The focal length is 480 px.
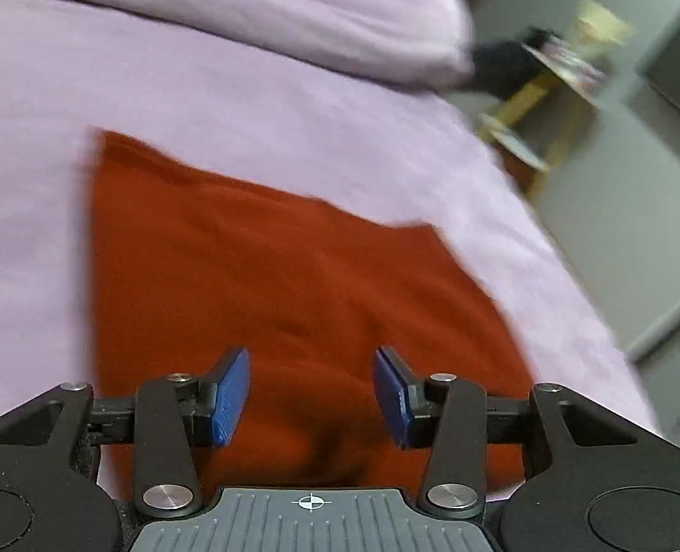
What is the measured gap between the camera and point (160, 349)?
0.22 metres

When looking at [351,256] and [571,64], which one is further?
[571,64]

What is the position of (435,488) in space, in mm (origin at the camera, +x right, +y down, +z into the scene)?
(15, 32, 67)

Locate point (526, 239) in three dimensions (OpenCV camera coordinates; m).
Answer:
(0.261, -0.048, 0.638)

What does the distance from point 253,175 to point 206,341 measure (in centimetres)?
21.2

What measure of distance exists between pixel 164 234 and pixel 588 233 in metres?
2.04

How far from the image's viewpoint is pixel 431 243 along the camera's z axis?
1.470ft

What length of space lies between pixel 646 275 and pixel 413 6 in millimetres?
1501

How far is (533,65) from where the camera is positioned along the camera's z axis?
6.556ft

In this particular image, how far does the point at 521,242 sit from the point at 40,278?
0.57 meters

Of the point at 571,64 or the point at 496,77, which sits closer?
the point at 571,64

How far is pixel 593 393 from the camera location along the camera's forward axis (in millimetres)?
459

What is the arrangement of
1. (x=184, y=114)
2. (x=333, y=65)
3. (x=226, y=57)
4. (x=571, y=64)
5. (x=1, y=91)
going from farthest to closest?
1. (x=571, y=64)
2. (x=333, y=65)
3. (x=226, y=57)
4. (x=184, y=114)
5. (x=1, y=91)

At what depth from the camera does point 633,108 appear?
1779mm

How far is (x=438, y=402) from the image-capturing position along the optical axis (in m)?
0.11

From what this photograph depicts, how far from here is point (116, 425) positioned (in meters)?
0.09

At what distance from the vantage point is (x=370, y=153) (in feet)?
1.85
